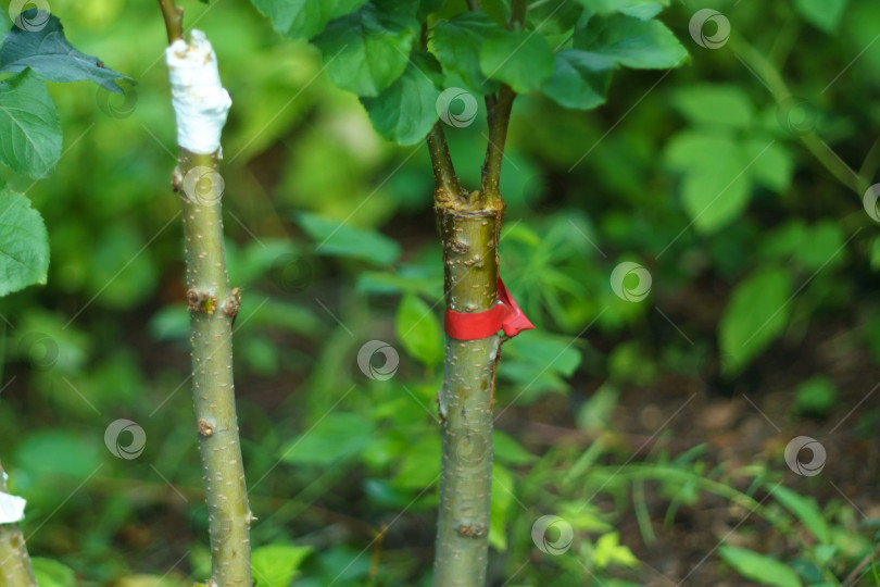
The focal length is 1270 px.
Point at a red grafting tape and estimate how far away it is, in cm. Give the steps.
Position in the image: (488, 320)
Endpoints: (444, 328), (522, 312)
Apparent size = √((522 - 444)² + (328 - 312)²) = 80 px
Physical size ≈ 4.3 cm
Distance = focal length × physical size / apparent size = 1270 × 4.3 / 80 = 68.3 cm
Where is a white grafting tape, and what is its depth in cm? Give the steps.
Position in the image: (197, 94)
Endpoints: (190, 33), (204, 153)
Apparent size = √((204 - 190)² + (153 - 33)²) = 121 px
Physical size ≈ 6.0 cm
Distance = focal length × physical size / apparent size = 1270 × 6.0 / 121 = 63.0 cm
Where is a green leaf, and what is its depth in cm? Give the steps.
Position in the image: (631, 41)
Endpoints: (575, 29), (687, 53)
Apparent size = √((687 - 575)² + (53 - 29)²) = 115 px
Physical size ≈ 5.8 cm
Distance = focal length × physical size / apparent size = 1270 × 5.8 / 115 = 64.1 cm
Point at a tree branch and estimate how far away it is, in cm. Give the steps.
Position in the image: (497, 140)
Endpoints: (488, 196), (505, 84)
Apparent size = √((505 - 488)² + (196 - 84)²) = 113 px
Physical size ≈ 5.9 cm
Distance = focal length × physical size / apparent size = 1270 × 5.9 / 113 = 66.3 cm
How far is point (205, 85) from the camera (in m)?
0.626
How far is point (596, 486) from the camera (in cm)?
103.8
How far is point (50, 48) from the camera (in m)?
0.662
